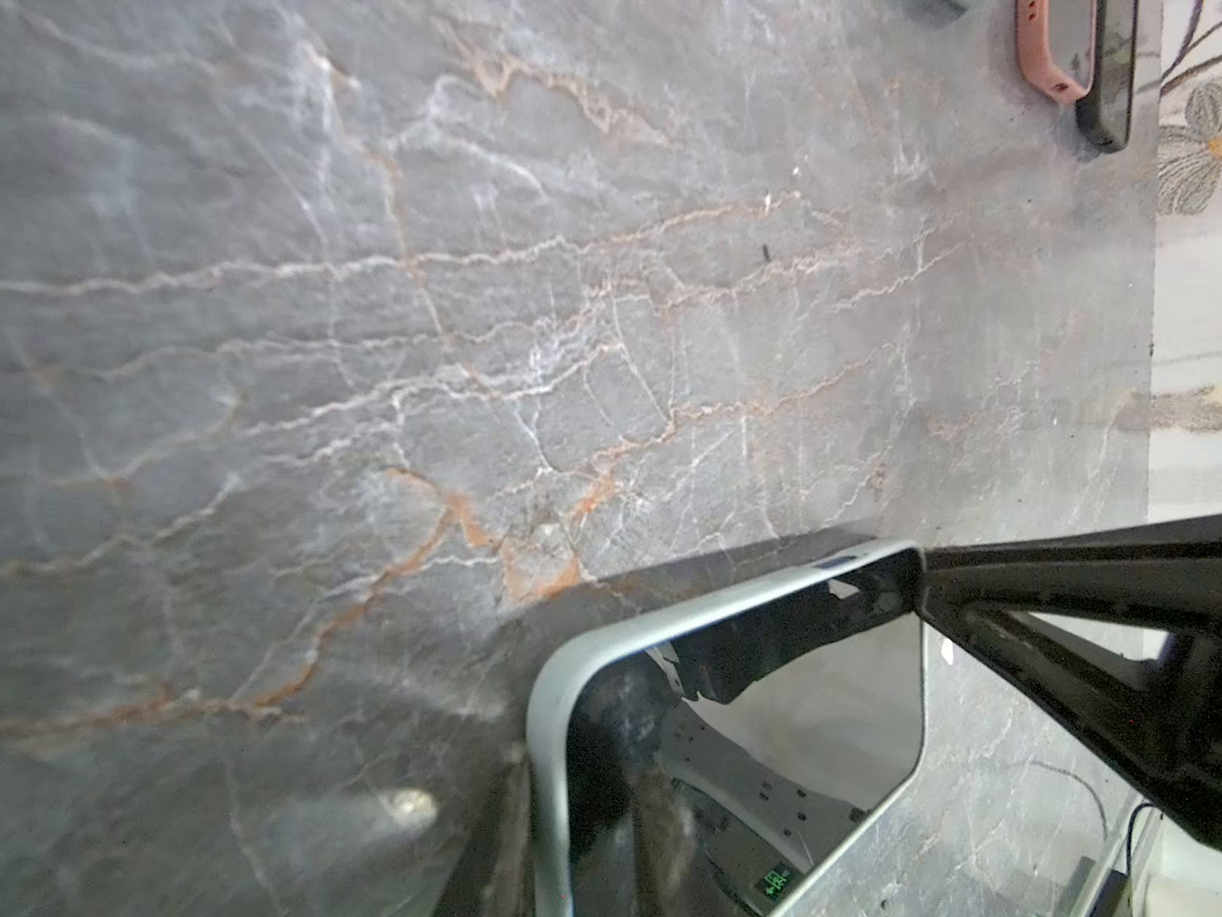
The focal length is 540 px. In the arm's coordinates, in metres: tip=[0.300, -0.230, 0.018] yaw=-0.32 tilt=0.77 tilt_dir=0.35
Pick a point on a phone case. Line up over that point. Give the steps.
Phone case: at (1049, 78)
Where the gripper would land: (577, 790)
Error right in the image: about 0.265 m
Error up in the image: about 0.217 m
Image right, in the arm's axes = (cos(yaw), sin(yaw)) = (cos(-0.32), sin(-0.32)) = (0.949, -0.315)
Image up, in the arm's axes = (-sin(yaw), cos(yaw)) = (0.315, 0.949)
Move = error right * image right + error up * image up = 0.265 * (0.949, -0.315) + 0.217 * (0.315, 0.949) = (0.320, 0.122) m
New position = tip + move = (0.300, -0.230) + (0.320, 0.122) = (0.620, -0.108) m
Length of the move = sqrt(0.320^2 + 0.122^2) = 0.342 m
Lined up before the move (within 0.02 m)? 0.342 >= 0.02, so no
